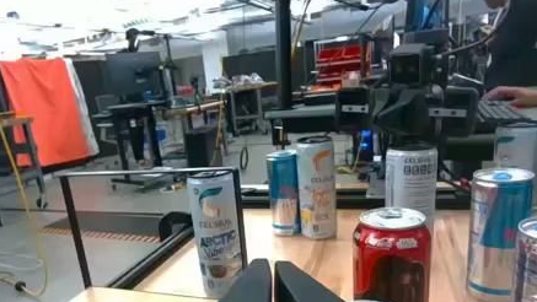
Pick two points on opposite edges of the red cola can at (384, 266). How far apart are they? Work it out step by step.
True size ≈ 6.2 cm
Edge pixels: (354, 265), (430, 269)
Size in pixels = √((430 - 354)² + (269 - 265)²) = 76 px
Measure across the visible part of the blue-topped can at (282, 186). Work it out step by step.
True size ≈ 13.6 cm
Edge pixels: (281, 151), (285, 235)
Size in pixels = √((285 - 281)² + (235 - 151)²) = 84 px
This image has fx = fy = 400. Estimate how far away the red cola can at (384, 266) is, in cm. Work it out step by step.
Depth = focal length × true size / size in pixels = 400 × 6.2 / 76 = 32.6 cm
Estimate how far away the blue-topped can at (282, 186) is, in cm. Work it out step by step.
Depth = focal length × true size / size in pixels = 400 × 13.6 / 84 = 64.8 cm
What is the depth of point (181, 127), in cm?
541.4
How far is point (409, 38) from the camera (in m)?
0.58
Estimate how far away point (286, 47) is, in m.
1.18
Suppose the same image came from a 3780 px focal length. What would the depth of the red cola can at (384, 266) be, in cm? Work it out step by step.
Depth = focal length × true size / size in pixels = 3780 × 6.2 / 76 = 308.4 cm
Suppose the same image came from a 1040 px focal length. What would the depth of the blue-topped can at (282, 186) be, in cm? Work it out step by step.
Depth = focal length × true size / size in pixels = 1040 × 13.6 / 84 = 168.4 cm
